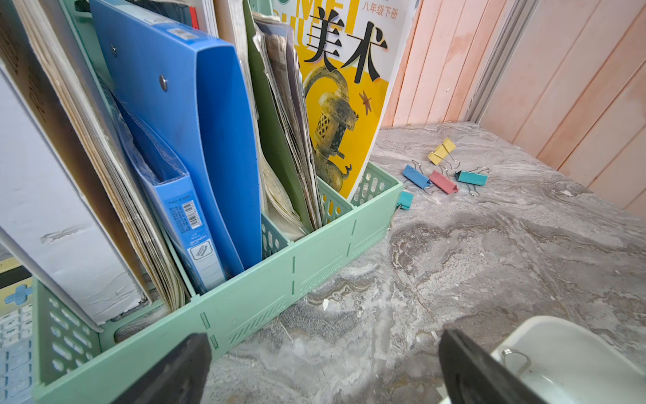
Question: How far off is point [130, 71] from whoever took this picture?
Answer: Looks like 164 millimeters.

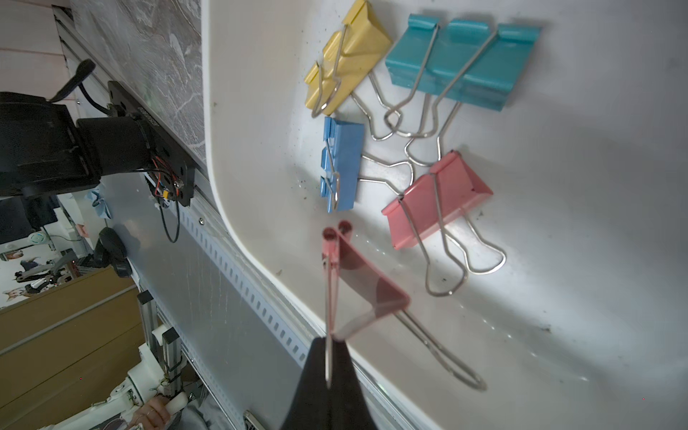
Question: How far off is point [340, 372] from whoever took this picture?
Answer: Looks like 73 millimeters.

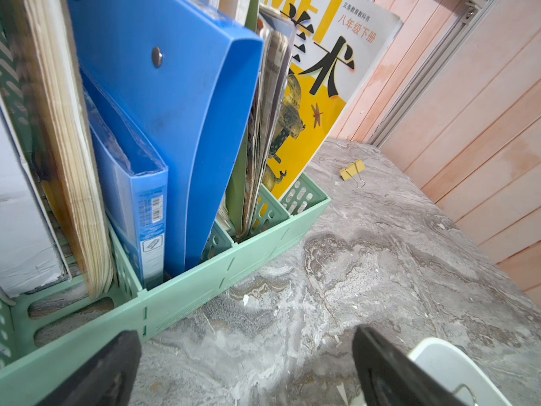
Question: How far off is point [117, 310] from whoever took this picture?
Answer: Looks like 128 millimeters.

